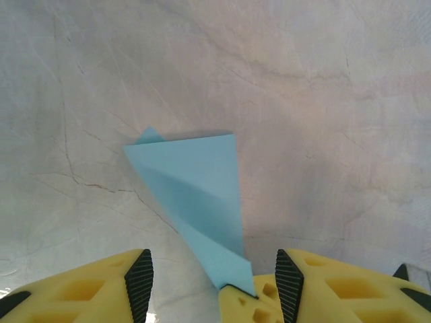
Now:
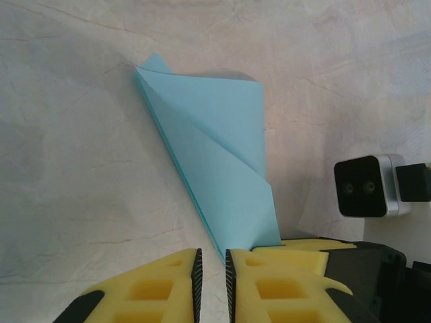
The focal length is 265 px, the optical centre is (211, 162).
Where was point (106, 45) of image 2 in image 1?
[245, 90]
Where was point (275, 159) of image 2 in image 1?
[312, 179]
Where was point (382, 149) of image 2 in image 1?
[389, 200]
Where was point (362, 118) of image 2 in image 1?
[378, 172]
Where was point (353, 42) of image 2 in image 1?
[382, 116]
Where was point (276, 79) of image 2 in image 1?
[324, 128]
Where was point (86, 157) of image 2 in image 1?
[222, 144]
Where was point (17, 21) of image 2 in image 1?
[216, 74]
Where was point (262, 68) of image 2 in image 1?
[317, 120]
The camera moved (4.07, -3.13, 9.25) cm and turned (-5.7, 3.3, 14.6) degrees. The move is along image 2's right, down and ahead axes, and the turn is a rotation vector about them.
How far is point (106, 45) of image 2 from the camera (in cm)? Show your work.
Match in image 1: (245, 90)
Lens distortion: small
Corrected for the turn = (245, 90) rotated by (5.7, -3.3, -14.6) degrees = (207, 57)
Parallax in x = 207 − 106 = 101 px
Pixels from centre = 207 − 211 = -4 px
Depth = (focal length × move right − pixels from centre × move ahead) ÷ parallax = (265 × 4.07 − (-4) × 9.25) ÷ 101 = (1078.55 − (-37)) ÷ 101 = 1115.55 ÷ 101 = 11.0 cm
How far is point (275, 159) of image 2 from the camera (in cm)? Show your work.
Match in image 1: (312, 179)
Lens distortion: small
Corrected for the turn = (312, 179) rotated by (5.7, -3.3, -14.6) degrees = (293, 129)
Parallax in y = 129 − 159 = -30 px
Pixels from centre = 129 − 162 = -33 px
Depth = (focal length × move down − pixels from centre × move ahead) ÷ parallax = (265 × (-3.13) − (-33) × 9.25) ÷ (-30) = (-829.45 − (-305.25)) ÷ (-30) = -524.2 ÷ (-30) = 17.5 cm
